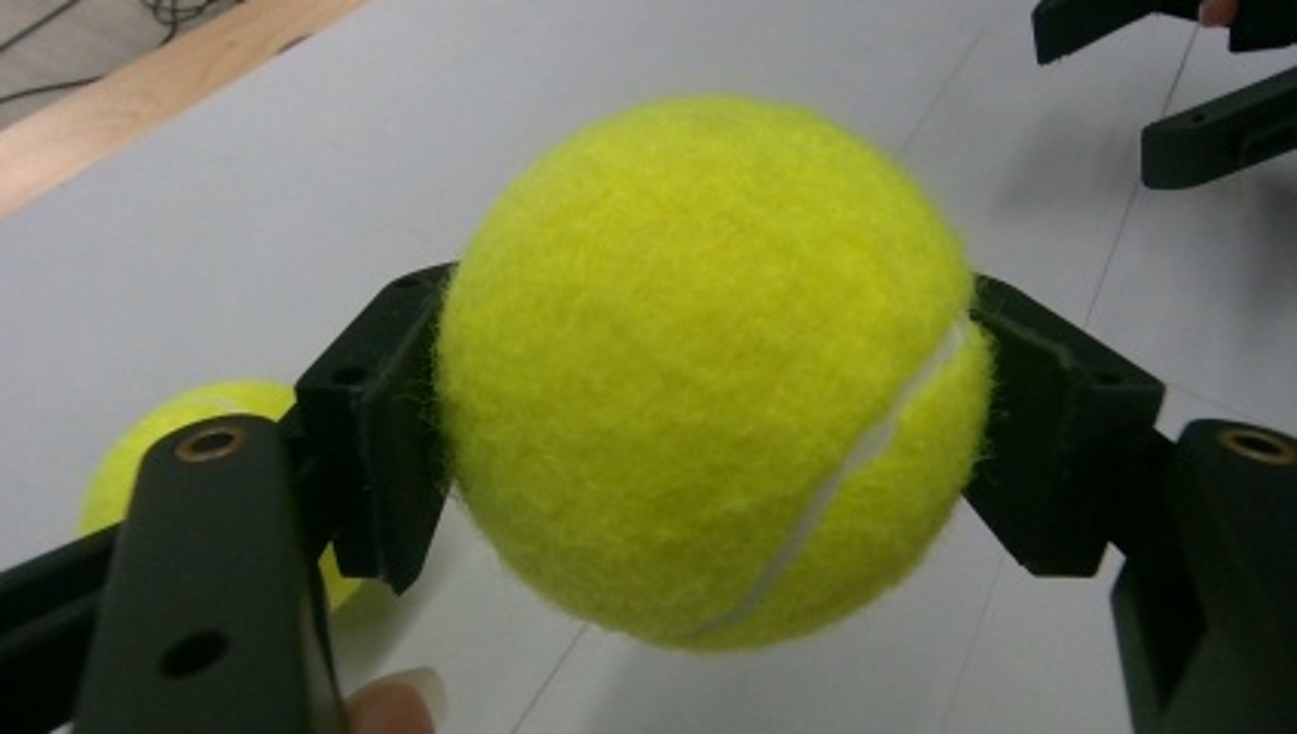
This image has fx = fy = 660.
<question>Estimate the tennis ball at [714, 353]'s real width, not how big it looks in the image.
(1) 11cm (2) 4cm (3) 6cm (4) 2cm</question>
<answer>3</answer>
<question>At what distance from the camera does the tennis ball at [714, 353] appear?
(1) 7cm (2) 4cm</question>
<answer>1</answer>
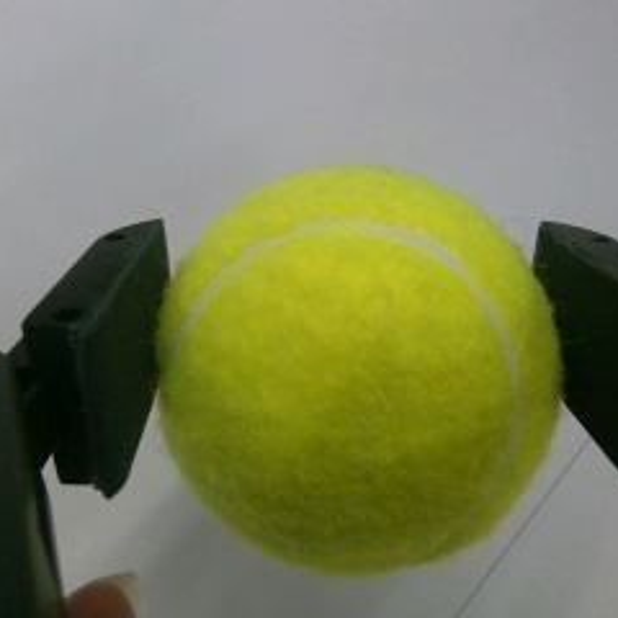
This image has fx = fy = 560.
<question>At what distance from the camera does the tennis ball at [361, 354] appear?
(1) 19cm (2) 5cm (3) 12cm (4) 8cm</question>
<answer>4</answer>
